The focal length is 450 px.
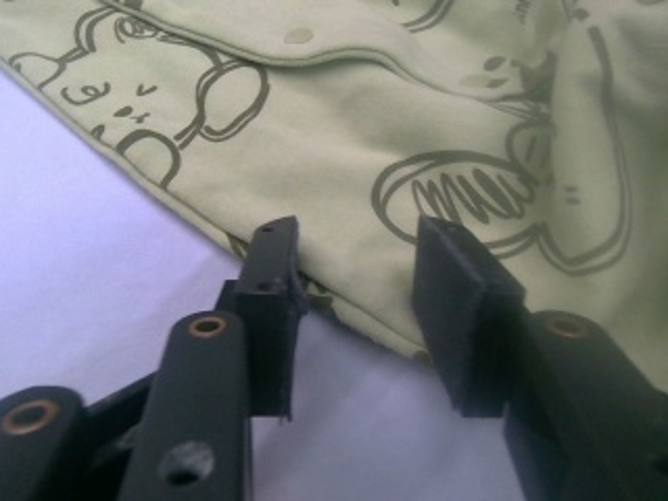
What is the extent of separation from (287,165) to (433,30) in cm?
7.3

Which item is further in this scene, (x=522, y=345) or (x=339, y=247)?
(x=339, y=247)

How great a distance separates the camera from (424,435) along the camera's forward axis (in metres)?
0.094

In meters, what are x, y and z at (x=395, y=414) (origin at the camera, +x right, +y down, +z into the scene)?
(0.013, 0.034, 0.096)

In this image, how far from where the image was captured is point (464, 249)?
0.267 ft

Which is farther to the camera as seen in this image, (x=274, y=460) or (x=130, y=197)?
(x=130, y=197)

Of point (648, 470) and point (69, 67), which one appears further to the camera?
point (69, 67)

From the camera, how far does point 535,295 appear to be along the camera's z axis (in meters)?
0.096

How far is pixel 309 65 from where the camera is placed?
4.94 inches

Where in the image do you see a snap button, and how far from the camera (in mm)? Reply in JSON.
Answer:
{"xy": [297, 36], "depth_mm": 132}

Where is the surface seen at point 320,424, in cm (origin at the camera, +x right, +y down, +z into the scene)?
(-0.3, 3.7, 9.5)

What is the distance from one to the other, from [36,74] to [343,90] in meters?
0.096

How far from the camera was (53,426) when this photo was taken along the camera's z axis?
0.053 m

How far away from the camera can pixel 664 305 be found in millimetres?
94

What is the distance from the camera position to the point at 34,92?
5.18 inches

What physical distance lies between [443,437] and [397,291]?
31 millimetres

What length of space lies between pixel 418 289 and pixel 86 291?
78mm

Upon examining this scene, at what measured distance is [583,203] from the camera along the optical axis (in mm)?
100
